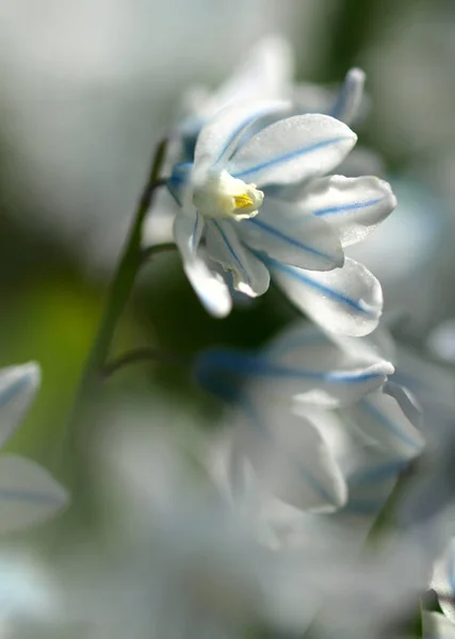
The dark green stem segment at (108, 328) is how far from the camera? In centimetres, please. No need to be exact. Leave out the unit.
18

how big is the curved petal at (288, 378) lengthwise
In centimetres, please. No need to be exact. Leave out the unit.
2

how wide is the blurred white flower at (306, 424), more than 4.4 cm?
nope

